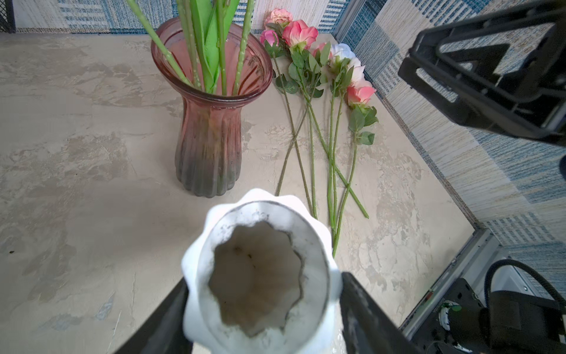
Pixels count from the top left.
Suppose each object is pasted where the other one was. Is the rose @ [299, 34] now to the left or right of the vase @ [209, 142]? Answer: Left
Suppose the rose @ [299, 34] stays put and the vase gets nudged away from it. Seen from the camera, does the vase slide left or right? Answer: Left
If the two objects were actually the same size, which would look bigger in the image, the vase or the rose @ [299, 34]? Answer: The vase
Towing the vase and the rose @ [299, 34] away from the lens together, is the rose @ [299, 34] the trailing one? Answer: No
